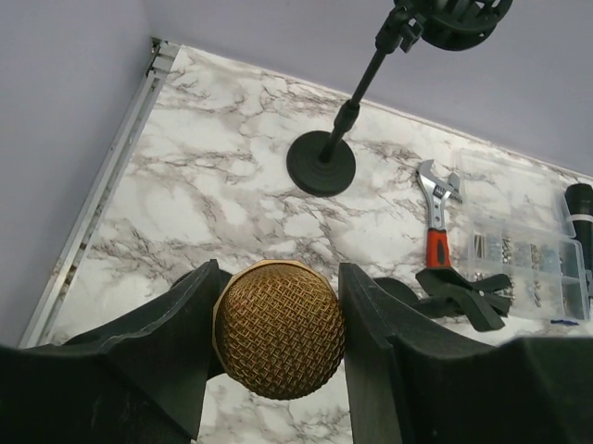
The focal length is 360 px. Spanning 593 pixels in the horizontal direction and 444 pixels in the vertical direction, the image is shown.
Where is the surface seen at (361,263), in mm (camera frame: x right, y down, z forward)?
(93, 54, 536)

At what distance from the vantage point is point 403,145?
618mm

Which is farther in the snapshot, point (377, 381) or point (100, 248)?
point (100, 248)

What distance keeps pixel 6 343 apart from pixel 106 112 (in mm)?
320

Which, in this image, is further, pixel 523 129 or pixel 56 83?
pixel 523 129

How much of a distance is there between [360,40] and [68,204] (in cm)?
46.9

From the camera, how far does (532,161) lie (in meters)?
0.667

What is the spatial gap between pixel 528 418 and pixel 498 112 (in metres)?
0.680

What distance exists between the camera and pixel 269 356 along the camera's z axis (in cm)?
11.3

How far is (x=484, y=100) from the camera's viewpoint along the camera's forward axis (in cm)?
58.3

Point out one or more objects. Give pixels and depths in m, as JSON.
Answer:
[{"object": "gold microphone", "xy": [278, 328], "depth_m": 0.114}]

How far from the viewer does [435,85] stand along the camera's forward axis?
22.82 inches

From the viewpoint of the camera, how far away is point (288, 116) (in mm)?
590

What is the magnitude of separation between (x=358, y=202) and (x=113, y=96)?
39.4 centimetres

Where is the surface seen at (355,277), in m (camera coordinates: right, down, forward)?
(0.019, 0.017, 0.120)

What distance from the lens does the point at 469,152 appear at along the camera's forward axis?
0.641 meters

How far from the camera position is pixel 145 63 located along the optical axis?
0.591 m

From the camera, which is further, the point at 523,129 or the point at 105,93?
the point at 523,129
